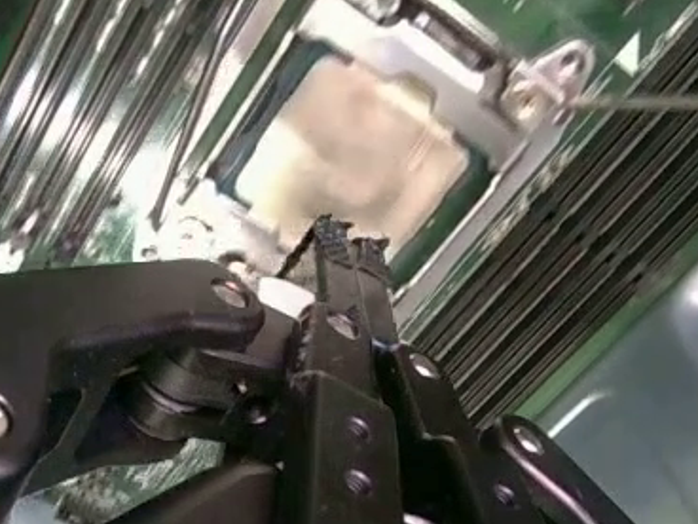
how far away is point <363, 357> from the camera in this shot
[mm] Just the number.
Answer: 119
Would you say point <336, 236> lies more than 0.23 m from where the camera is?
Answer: nope
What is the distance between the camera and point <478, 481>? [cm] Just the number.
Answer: 9
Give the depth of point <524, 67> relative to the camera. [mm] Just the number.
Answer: 173
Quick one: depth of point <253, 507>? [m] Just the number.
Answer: 0.08
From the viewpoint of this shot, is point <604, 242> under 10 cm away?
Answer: nope
